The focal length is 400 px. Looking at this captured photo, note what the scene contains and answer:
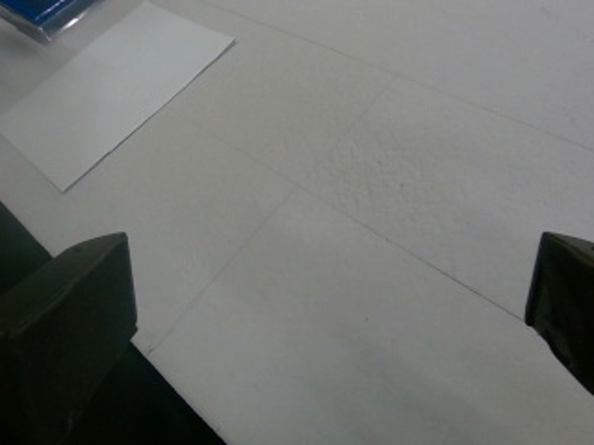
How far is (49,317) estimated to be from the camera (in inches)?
2.46

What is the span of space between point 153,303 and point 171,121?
11.6 centimetres

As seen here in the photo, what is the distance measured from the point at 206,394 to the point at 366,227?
0.332ft

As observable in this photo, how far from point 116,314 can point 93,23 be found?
32.2 cm

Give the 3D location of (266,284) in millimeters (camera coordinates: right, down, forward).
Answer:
(-14, 28, 185)

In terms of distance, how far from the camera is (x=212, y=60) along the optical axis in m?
0.270

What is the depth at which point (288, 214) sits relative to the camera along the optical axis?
0.660 feet

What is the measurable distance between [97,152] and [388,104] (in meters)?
0.177

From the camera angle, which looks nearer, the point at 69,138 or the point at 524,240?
the point at 524,240

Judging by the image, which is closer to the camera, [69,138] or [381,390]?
[381,390]

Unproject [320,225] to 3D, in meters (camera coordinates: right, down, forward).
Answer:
(0.011, 0.001, 0.195)

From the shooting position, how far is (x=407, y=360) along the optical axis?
15.9 centimetres

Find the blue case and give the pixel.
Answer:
[47, 15]

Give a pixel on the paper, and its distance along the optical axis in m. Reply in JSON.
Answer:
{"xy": [108, 88], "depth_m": 0.275}

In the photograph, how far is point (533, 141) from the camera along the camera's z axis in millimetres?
198

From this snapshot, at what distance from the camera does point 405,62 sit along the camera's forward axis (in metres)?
0.239

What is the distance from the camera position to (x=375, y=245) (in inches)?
7.29

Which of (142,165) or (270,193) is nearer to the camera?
(270,193)

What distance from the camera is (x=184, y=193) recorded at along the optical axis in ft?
0.718
